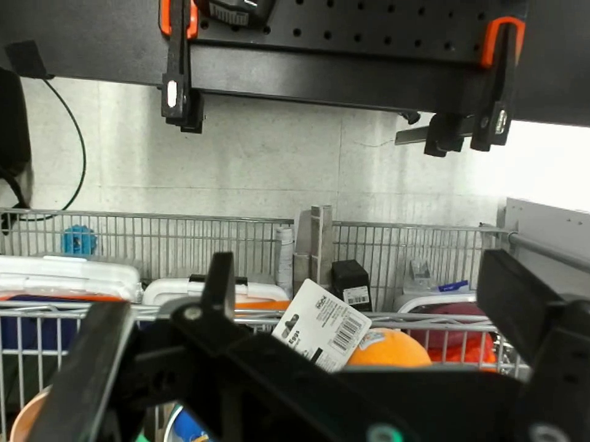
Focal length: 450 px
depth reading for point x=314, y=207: 40.0 in
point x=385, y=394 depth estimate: 3.5 in
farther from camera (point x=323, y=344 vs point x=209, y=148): Point x=209, y=148
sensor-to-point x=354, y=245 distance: 43.1 in
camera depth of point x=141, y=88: 43.3 in
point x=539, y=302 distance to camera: 5.1 in
